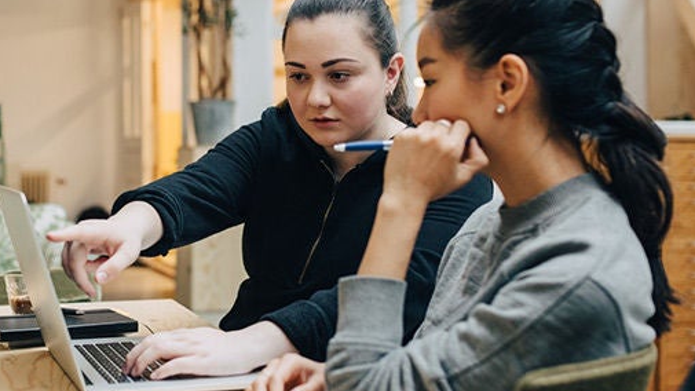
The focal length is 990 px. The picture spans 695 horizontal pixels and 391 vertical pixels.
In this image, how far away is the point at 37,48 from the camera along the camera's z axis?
9.51 m

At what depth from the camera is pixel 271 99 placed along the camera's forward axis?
21.9 ft

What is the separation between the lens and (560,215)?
3.45 ft

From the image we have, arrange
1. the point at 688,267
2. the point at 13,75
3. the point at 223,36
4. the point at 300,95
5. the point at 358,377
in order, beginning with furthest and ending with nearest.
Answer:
1. the point at 13,75
2. the point at 223,36
3. the point at 688,267
4. the point at 300,95
5. the point at 358,377

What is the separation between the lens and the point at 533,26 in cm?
107

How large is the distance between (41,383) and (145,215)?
341 mm

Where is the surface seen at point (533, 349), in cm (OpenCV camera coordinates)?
(18, 15, 95)

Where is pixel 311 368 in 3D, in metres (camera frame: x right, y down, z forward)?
(-0.04, 0.21, 1.21)

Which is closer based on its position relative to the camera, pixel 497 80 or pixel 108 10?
pixel 497 80

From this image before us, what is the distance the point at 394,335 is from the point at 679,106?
609 centimetres

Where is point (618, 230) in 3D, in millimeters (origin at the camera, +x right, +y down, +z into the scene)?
(277, 36, 1016)

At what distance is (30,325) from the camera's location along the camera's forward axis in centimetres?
169

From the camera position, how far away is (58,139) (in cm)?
969

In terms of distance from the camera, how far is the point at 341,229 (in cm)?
173

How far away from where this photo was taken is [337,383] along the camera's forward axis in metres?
1.06

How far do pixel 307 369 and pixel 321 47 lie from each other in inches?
24.3

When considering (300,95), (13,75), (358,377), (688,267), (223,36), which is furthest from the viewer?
(13,75)

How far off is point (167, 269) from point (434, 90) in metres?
7.62

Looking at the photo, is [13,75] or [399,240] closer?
[399,240]

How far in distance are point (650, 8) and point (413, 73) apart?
188cm

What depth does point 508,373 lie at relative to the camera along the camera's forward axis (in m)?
0.96

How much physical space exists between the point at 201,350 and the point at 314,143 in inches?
23.1

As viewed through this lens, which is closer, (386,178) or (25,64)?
(386,178)
